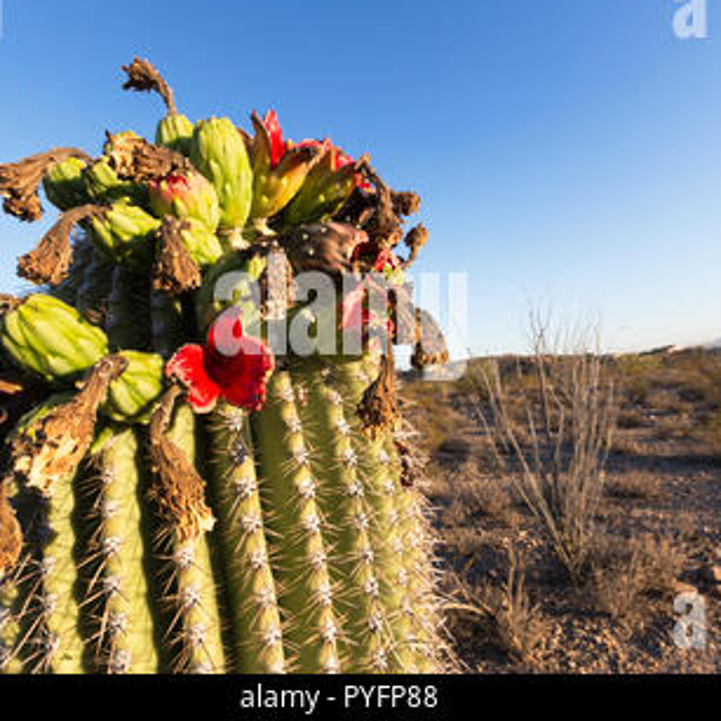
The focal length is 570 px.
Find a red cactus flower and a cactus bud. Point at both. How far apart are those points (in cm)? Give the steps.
Red cactus flower: at (224, 367), depth ≈ 32.5 cm
Cactus bud: at (224, 167), depth ≈ 35.6 cm
Difference in the image plane ≈ 12.3 cm
Depth difference = 35.6 - 32.5 = 3.1 cm
Total distance = √(difference in the image plane² + depth difference²) = √(12.3² + 3.1²) = 12.7 cm
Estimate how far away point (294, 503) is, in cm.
35.8
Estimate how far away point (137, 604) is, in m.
0.326
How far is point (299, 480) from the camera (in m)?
0.359
